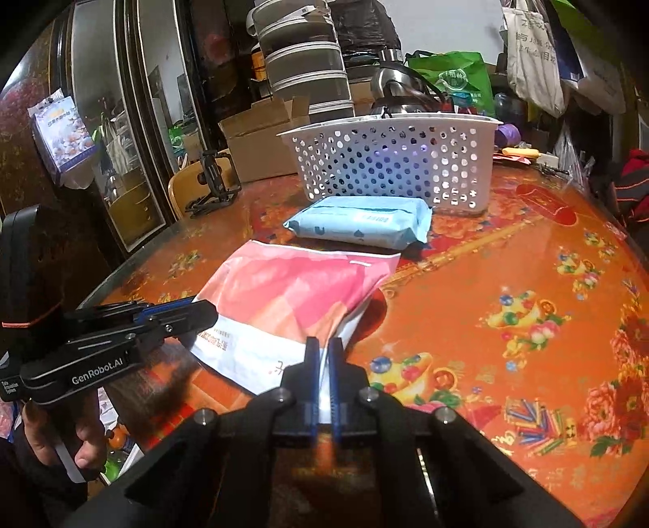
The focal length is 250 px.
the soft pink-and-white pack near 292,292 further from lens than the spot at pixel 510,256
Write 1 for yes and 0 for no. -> 0
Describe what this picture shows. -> A black gripper reaches toward a cluttered table with an orange patterned cover, where soft packs lie in front of a white basket, while a hand holds a second black device at the left.
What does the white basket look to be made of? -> Plastic
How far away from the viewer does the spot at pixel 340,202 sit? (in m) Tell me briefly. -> Its depth is about 0.287 metres.
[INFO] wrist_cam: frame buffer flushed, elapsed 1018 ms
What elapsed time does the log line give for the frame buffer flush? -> 1018 ms
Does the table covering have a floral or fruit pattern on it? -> Yes, it does.
